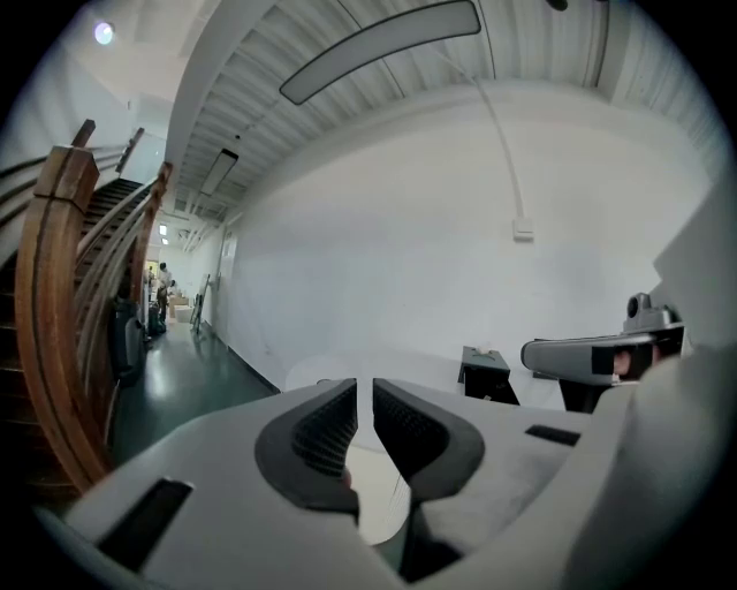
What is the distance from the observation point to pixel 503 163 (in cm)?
60.9

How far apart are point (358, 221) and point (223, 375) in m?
2.232

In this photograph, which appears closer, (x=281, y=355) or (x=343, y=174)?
(x=343, y=174)

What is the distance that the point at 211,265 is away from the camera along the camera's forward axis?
280.7 cm

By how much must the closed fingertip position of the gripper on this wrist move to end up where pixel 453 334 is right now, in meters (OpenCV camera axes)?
(0.364, 0.122, 0.598)

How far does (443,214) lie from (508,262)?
0.368 meters

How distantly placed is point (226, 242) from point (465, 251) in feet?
11.420

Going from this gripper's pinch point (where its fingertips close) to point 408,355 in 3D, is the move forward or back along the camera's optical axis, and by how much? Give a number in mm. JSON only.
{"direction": "forward", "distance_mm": 617}

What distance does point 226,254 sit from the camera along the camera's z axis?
238.9 centimetres

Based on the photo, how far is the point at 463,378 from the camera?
47.1cm

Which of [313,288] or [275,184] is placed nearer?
[313,288]

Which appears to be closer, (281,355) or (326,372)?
(326,372)

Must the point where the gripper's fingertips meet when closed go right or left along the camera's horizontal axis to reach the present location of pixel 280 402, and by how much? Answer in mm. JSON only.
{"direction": "left", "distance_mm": 53}

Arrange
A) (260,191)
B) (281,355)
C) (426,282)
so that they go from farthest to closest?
(260,191) > (281,355) > (426,282)

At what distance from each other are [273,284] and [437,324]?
4.533 ft

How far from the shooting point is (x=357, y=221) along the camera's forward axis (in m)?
1.025

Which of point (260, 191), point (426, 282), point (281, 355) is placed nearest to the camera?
point (426, 282)

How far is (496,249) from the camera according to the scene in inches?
25.02

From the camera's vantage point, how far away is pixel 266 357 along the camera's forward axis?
1.458 m

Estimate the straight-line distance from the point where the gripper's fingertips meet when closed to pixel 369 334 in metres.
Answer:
0.827

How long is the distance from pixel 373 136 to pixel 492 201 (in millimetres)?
997

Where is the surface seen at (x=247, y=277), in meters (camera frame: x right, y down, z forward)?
(-1.421, -0.206, 1.803)

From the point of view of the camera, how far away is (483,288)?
0.659 m

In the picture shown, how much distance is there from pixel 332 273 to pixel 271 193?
154.8cm

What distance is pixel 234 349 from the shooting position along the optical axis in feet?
6.323

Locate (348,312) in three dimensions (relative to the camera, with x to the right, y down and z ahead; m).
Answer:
(-0.114, 0.106, 1.002)

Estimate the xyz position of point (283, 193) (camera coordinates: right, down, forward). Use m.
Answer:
(-0.874, -1.059, 1.559)
